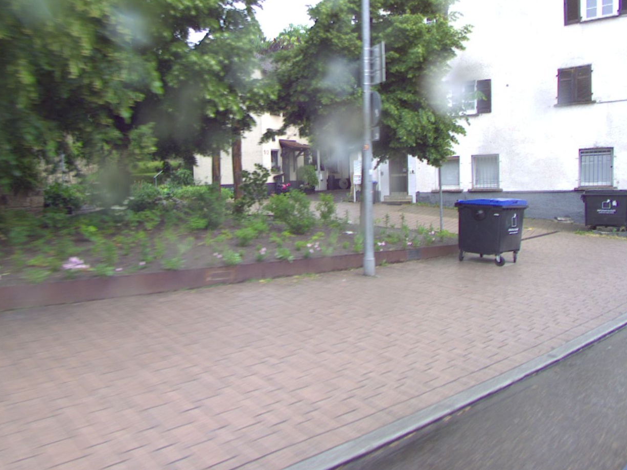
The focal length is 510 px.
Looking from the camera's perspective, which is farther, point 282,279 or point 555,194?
point 555,194

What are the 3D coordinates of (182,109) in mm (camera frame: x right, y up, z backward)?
(-2590, 2400, -9704)

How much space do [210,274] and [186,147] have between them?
533 centimetres

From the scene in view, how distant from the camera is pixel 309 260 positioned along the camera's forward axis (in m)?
8.74

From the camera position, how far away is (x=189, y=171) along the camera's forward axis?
2618 centimetres

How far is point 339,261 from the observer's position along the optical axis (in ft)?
30.5

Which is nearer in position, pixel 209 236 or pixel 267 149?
pixel 209 236

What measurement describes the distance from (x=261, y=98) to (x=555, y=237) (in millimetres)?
9467

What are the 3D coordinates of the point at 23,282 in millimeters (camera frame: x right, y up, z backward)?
(-3306, -530, -5443)

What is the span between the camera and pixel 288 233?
10.8m

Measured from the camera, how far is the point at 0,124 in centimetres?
630

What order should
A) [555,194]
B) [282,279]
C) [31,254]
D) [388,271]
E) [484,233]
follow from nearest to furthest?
[31,254] < [282,279] < [388,271] < [484,233] < [555,194]

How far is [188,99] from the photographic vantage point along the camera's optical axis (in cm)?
963

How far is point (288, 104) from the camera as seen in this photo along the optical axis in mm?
11991

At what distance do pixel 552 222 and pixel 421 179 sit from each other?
5.11 m

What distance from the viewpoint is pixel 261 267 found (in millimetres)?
7959

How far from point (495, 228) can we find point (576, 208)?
9.71 metres

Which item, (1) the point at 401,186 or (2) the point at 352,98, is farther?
(1) the point at 401,186

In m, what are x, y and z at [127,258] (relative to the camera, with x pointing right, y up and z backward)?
(-2.67, -0.34, -7.03)

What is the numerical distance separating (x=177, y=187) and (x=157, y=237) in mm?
17510

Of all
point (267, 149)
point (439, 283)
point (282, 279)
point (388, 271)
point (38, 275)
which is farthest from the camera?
point (267, 149)

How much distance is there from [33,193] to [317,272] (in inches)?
464

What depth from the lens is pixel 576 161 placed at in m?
18.8
